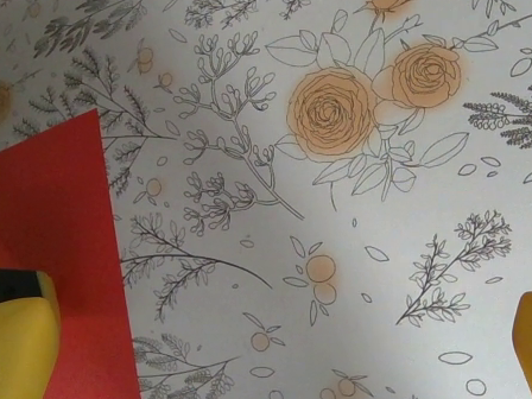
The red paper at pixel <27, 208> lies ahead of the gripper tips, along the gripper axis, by 15.8 cm.
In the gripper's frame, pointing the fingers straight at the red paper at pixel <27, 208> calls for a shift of 14.7 cm to the left and 7.6 cm down.
